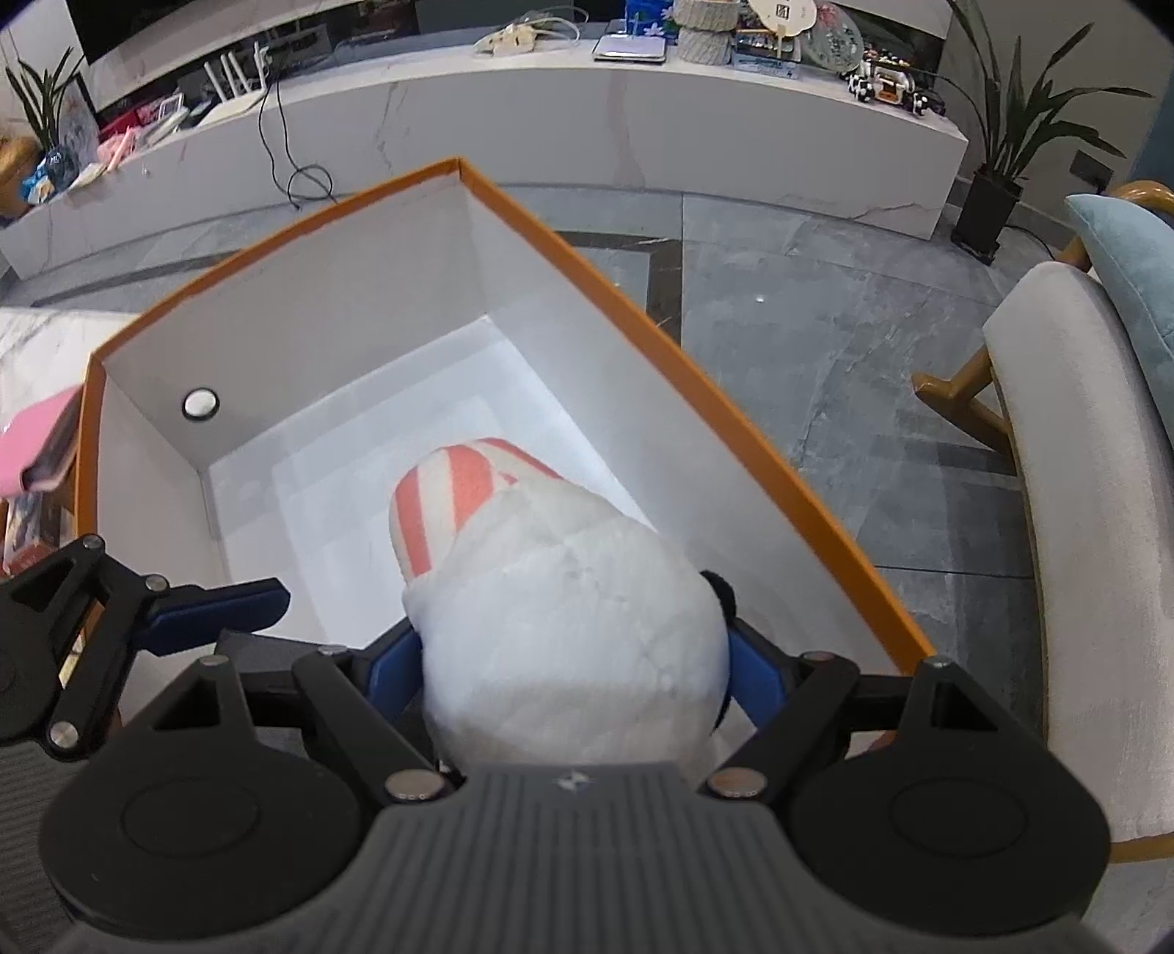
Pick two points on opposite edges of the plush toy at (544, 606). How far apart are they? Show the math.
True size ~ 6.7 cm
Edge pixels: (404, 606), (721, 608)
Size in pixels = sqrt((721 - 404)**2 + (608 - 606)**2) = 317 px
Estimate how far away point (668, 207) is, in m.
1.067
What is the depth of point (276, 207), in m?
1.185
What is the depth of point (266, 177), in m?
1.097
